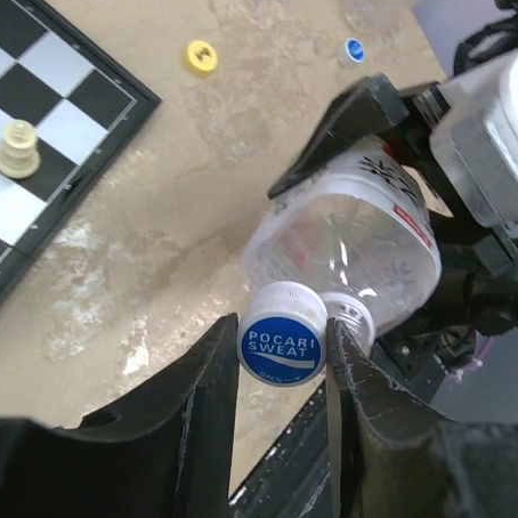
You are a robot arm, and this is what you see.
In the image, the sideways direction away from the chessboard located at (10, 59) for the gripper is right.
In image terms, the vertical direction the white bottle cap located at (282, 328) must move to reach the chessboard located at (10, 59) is up.
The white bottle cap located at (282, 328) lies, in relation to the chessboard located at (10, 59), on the right side of it in the image.
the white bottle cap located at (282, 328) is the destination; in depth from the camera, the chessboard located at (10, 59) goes closer
